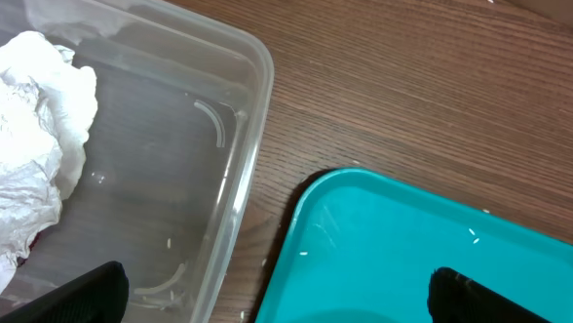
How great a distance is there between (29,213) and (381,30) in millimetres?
289

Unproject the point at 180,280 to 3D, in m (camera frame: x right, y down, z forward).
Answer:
(-0.079, 0.089, 0.232)

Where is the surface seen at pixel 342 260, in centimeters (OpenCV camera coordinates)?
(4.5, 8.0, 25.5)

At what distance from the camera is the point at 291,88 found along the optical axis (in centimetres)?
26.1

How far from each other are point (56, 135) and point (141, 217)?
0.257 feet

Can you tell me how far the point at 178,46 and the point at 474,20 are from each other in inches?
10.38

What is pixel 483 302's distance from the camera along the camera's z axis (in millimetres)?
72

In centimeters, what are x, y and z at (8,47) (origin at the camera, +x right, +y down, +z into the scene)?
(-17.5, -7.2, 19.5)

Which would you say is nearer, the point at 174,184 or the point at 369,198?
the point at 174,184

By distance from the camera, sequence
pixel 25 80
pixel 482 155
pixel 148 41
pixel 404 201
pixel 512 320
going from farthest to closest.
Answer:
pixel 482 155, pixel 404 201, pixel 148 41, pixel 25 80, pixel 512 320

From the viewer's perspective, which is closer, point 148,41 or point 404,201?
point 148,41

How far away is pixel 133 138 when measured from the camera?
23.4 cm

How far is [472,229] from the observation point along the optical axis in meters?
0.28

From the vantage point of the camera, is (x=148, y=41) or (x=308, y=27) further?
(x=308, y=27)

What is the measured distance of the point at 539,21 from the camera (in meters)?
0.30

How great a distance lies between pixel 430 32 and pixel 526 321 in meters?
0.28

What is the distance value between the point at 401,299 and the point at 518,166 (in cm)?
16.4

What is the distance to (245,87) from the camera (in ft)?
0.83

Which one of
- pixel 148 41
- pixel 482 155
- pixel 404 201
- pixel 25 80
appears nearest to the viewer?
pixel 25 80

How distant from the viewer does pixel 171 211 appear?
23.5cm

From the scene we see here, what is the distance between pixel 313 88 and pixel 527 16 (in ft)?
0.73

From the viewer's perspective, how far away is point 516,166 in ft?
0.95

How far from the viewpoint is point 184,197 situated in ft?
0.78
